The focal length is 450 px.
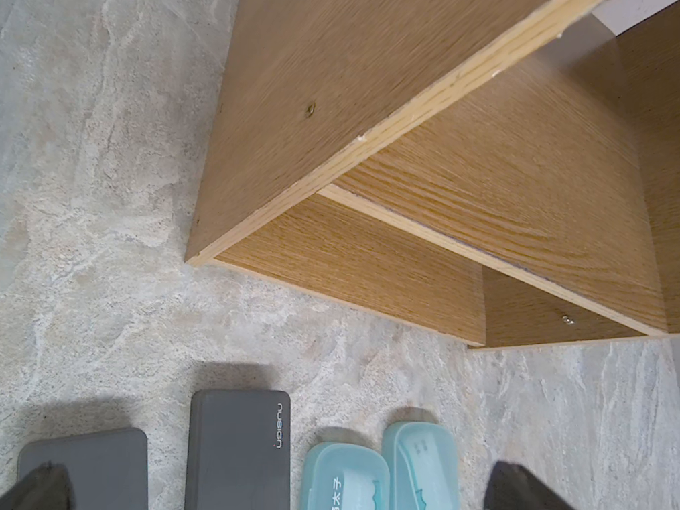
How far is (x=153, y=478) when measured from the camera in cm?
28.4

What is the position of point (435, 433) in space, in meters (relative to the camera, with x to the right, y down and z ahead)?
(0.079, 0.143, 0.415)

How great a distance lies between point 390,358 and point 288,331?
0.11m

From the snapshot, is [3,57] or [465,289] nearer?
[3,57]

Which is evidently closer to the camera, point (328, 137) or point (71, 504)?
point (71, 504)

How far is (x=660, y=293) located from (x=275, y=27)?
1.079ft

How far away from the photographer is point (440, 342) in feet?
1.52

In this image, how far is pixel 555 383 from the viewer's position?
56.4 centimetres

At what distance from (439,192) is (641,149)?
0.25m

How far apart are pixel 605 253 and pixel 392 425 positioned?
20.9cm

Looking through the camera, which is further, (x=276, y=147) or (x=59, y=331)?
(x=59, y=331)

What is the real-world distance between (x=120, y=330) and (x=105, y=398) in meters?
0.04

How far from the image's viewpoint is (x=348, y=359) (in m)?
0.39

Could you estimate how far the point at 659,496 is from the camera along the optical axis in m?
0.65

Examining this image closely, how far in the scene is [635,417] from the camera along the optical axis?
657mm

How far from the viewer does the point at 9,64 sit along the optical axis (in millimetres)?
270

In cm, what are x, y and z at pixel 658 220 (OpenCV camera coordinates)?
(23.7, -2.7, 37.4)

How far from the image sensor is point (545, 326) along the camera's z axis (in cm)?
42.5

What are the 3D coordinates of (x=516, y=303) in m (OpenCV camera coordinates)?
(0.161, 0.041, 0.450)

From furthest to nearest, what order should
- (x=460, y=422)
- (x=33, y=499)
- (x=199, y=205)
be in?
(x=460, y=422), (x=199, y=205), (x=33, y=499)

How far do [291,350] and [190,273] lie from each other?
0.10 meters

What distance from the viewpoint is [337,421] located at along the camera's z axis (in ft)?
1.24

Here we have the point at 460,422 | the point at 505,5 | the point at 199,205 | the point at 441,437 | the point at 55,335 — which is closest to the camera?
the point at 505,5
